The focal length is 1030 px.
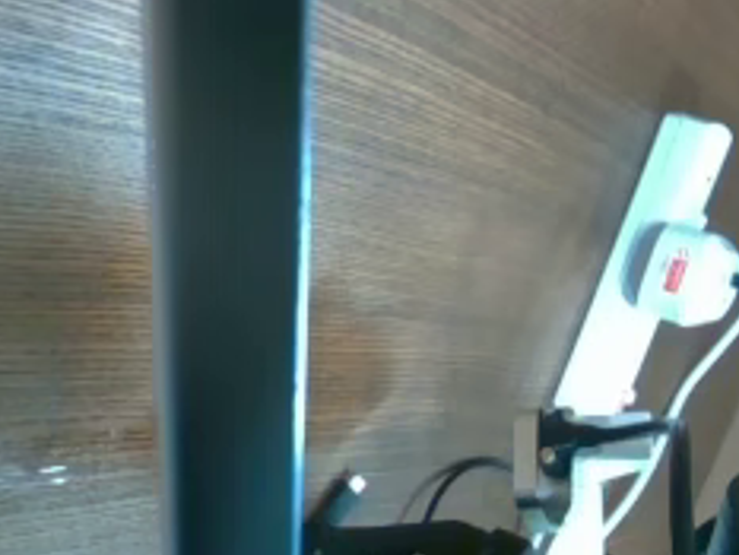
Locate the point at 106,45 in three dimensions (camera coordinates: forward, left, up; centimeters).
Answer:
(26.7, 6.9, 6.0)

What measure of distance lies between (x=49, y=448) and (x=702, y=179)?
1.381 feet

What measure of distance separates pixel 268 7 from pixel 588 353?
553mm

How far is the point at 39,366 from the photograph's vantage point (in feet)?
0.925

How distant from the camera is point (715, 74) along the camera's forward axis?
2.032 feet

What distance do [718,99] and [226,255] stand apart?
0.625m

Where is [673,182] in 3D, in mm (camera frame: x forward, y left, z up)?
(576, -161, 50)

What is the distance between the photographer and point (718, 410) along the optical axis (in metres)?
0.905

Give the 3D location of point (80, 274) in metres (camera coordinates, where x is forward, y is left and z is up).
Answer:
(0.284, 0.082, 0.001)

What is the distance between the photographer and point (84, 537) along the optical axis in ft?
1.046

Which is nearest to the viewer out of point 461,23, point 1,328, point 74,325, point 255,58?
point 255,58

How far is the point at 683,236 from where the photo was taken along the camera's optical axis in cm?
55.9

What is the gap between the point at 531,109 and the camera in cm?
46.2

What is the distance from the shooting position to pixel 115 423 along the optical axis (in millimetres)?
313

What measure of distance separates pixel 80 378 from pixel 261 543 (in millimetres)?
245

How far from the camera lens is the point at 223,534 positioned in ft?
0.208

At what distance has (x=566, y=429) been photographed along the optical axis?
402 millimetres

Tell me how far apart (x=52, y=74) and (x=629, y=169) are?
0.382 m

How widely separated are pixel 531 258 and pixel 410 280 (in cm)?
10.3

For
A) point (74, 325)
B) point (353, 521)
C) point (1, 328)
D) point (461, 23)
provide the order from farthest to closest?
point (353, 521)
point (461, 23)
point (74, 325)
point (1, 328)

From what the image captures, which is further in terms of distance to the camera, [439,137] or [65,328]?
[439,137]

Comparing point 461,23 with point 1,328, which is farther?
point 461,23
